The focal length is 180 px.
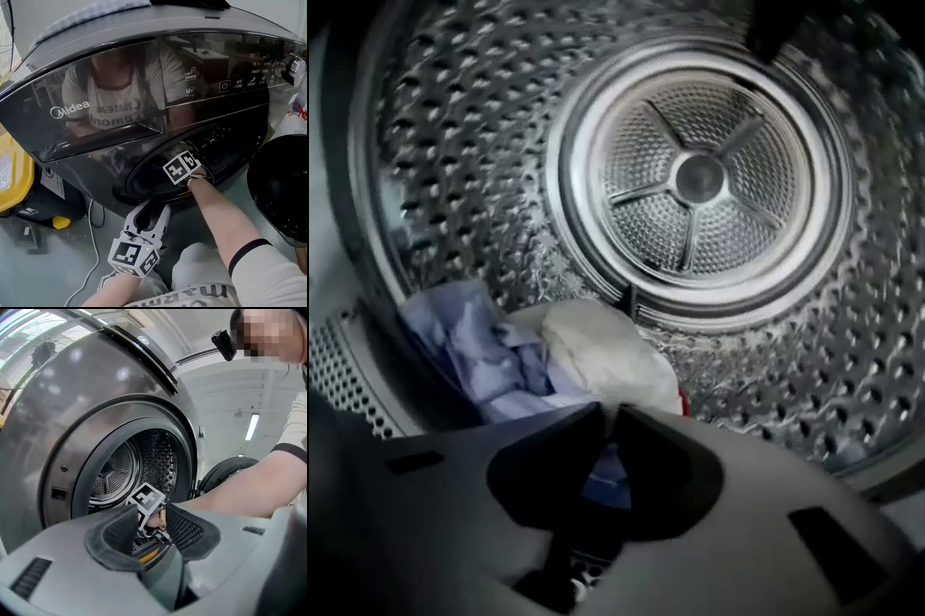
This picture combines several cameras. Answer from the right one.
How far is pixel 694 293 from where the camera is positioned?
1.177ft

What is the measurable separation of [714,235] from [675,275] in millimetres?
112

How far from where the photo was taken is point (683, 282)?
1.205ft

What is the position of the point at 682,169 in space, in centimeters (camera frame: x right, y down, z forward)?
(12.5, -26.0, 28.8)

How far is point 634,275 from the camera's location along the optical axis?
1.257 ft

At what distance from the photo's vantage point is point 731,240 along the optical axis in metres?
0.32

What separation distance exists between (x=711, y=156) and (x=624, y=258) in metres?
0.27

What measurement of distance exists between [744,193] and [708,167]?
0.08 meters

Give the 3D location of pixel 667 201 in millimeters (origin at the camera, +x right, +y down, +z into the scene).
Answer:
(102, -211, 327)

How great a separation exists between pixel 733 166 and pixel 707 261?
0.19 meters

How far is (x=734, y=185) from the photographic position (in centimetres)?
27.3

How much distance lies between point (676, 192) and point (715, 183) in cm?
7.6

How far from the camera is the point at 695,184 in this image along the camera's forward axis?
0.29 meters

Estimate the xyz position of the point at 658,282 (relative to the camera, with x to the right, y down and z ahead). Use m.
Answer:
(0.088, -0.055, 0.379)

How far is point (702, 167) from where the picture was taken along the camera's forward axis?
274 mm

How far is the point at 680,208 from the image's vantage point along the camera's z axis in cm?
32.5

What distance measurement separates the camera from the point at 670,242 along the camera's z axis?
0.36 m
